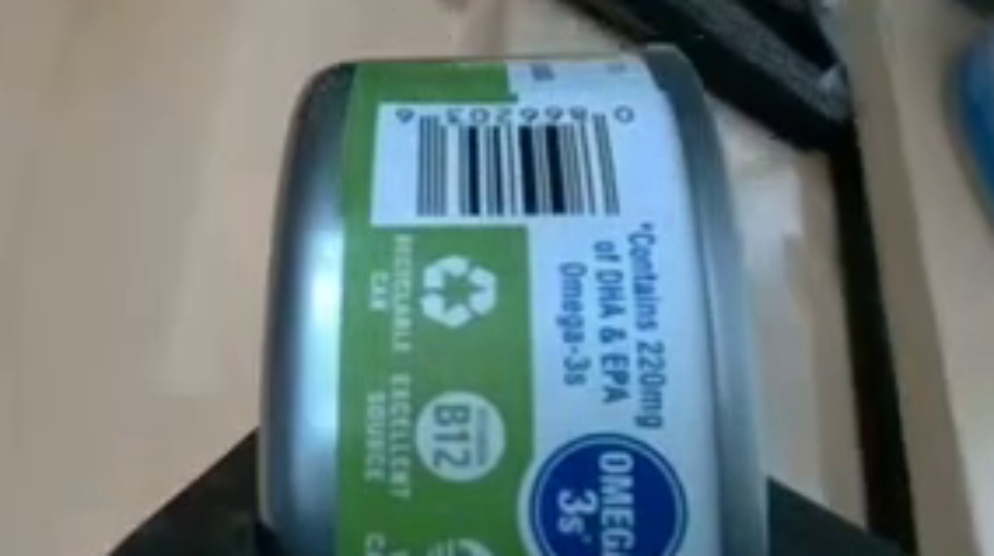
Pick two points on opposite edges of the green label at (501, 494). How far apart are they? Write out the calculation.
Real span ~ 2.6 cm
Edge pixels: (341, 494), (712, 494)
Span in pixels = 712 - 341 = 371 px
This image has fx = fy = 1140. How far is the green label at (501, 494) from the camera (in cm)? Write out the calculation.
Distance = focal length * real span / span in pixels = 1140 * 2.6 / 371 = 8.0 cm
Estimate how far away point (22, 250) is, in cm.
29.0
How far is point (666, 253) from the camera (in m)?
0.084
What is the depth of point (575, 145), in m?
0.091
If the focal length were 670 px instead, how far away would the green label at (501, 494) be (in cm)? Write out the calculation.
Distance = focal length * real span / span in pixels = 670 * 2.6 / 371 = 4.7 cm
